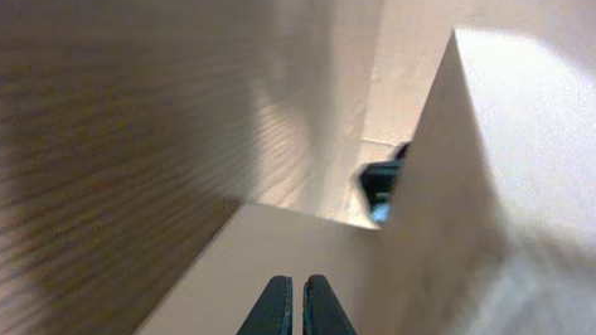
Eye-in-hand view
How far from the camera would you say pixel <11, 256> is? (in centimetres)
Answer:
~12.4 centimetres
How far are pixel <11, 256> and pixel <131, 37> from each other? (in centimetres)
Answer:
~8.7 centimetres
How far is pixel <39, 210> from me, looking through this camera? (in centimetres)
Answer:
~13.1 centimetres
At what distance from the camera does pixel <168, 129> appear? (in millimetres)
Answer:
~193 millimetres
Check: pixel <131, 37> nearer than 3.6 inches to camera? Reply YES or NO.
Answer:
NO
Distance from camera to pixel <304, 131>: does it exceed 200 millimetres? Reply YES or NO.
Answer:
YES
